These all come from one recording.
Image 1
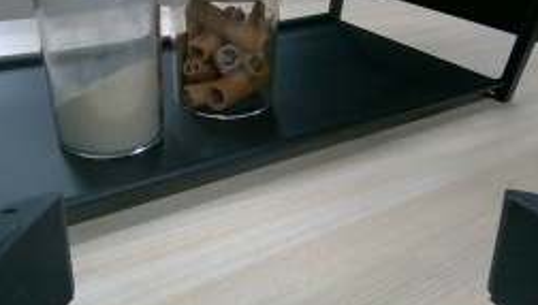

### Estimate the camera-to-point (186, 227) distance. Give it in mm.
The depth is 219 millimetres.

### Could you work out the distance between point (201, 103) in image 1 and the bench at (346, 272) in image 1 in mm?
154 millimetres

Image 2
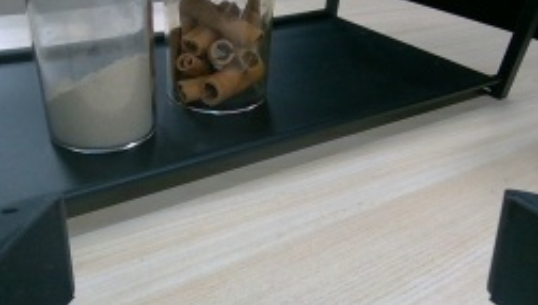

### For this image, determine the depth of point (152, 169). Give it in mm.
Roughly 226 millimetres from the viewpoint.

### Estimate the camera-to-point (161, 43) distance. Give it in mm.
Around 417 millimetres.

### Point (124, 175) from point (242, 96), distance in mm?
It's about 113 millimetres.

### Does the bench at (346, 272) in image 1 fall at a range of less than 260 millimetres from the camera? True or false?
True

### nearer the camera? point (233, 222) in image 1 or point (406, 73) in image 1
Point (233, 222) in image 1 is in front.

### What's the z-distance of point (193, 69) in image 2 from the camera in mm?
295 millimetres.

